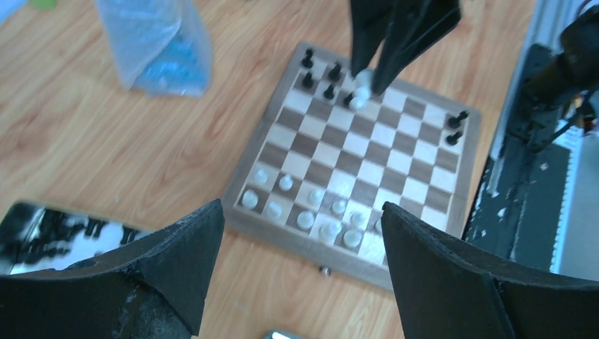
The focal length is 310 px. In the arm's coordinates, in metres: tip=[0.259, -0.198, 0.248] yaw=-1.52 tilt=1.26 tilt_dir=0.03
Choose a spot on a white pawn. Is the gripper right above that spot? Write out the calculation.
White pawn: at (285, 183)
Going straight down, the gripper lands at: (288, 256)
Gap right in the image ≈ -0.007 m
Gap up in the image ≈ 0.082 m
Image right, in the arm's axes = (cos(yaw), sin(yaw)) = (cos(-1.52), sin(-1.52)) = (0.051, -0.999)
Image up, in the arm's axes = (-sin(yaw), cos(yaw)) = (0.999, 0.051)
Move = gap right × image right + gap up × image up = -0.007 × (0.051, -0.999) + 0.082 × (0.999, 0.051) = (0.082, 0.011) m
New position = tip + move = (0.259, -0.198) + (0.082, 0.011) = (0.341, -0.187) m
Length of the move = √(0.082² + 0.011²) = 0.083 m
Lined up (within 0.02 m)? 0.083 ≥ 0.02, so no
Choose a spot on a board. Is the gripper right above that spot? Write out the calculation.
Board: at (373, 155)
Going straight down, the gripper lands at: (288, 256)
Gap right in the image ≈ 0.107 m
Gap up in the image ≈ 0.127 m
Image right, in the arm's axes = (cos(yaw), sin(yaw)) = (cos(-1.52), sin(-1.52)) = (0.051, -0.999)
Image up, in the arm's axes = (-sin(yaw), cos(yaw)) = (0.999, 0.051)
Move = gap right × image right + gap up × image up = 0.107 × (0.051, -0.999) + 0.127 × (0.999, 0.051) = (0.132, -0.100) m
New position = tip + move = (0.259, -0.198) + (0.132, -0.100) = (0.391, -0.298) m
Length of the move = √(0.132² + (-0.100)²) = 0.166 m
Lined up (within 0.02 m)? 0.166 ≥ 0.02, so no
